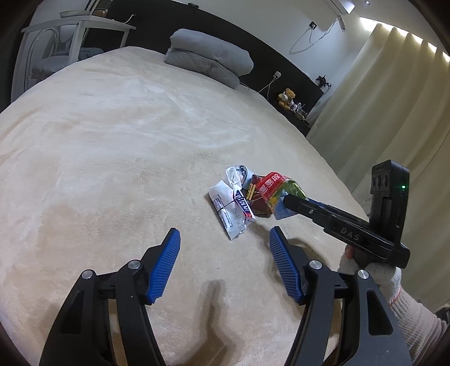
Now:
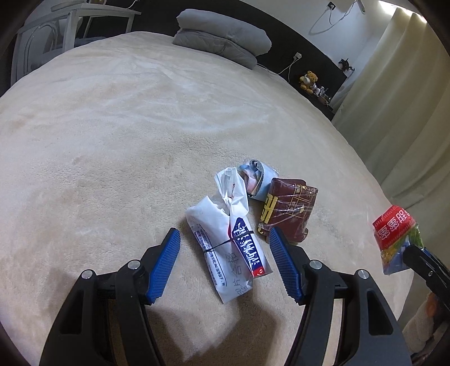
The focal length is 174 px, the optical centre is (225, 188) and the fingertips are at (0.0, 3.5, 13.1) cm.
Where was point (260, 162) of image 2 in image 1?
[245, 167]
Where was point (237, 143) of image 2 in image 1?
[230, 155]
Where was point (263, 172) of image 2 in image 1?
[246, 172]
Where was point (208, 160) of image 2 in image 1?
[213, 166]
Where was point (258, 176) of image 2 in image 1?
[244, 174]
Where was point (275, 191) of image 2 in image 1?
[254, 182]
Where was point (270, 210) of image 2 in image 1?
[252, 193]
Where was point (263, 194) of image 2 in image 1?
[247, 183]
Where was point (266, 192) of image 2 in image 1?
[249, 182]
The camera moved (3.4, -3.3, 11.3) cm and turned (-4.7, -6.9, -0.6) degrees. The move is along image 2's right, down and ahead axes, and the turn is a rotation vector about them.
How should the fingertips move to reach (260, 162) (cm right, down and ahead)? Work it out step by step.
Same point in image 1: (245, 167)
Lens distortion: too large to triangulate
Depth by eye ≈ 15.9 cm
Right of the camera = (x − centre x) × depth / focal length = (260 − 225) × 15.9 / 174 = 3.2 cm
Down from the camera = (y − centre y) × depth / focal length = (162 − 188) × 15.9 / 174 = -2.4 cm
Offset = (right, down, depth) − fingertips = (3.2, -2.4, 15.9) − (0.0, 3.5, 13.1) = (3.2, -5.9, 2.8) cm
Would closing now pinch that exact spot? no
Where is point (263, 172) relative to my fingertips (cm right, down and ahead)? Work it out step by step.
Same point in image 1: (246, 172)
Lens distortion: small
Without the rotation = (246, 172) rotated by (4.7, 6.9, 0.6) degrees = (268, 157)
Parallax in y = 157 − 172 = -15 px
Pixels from centre = 157 − 188 = -31 px
Depth = (focal length × move down − pixels from centre × move ahead) / parallax = (174 × (-3.3) − (-31) × 11.3) / (-15) = (-574.2 − (-350.3)) / (-15) = -223.9 / (-15) = 14.9 cm
Right of the camera = (x − centre x) × depth / focal length = (263 − 225) × 14.9 / 174 = 3.3 cm
Down from the camera = (y − centre y) × depth / focal length = (172 − 188) × 14.9 / 174 = -1.4 cm
Offset = (right, down, depth) − fingertips = (3.3, -1.4, 14.9) − (0.0, 3.5, 13.1) = (3.3, -4.9, 1.8) cm
Would closing now pinch that exact spot? no
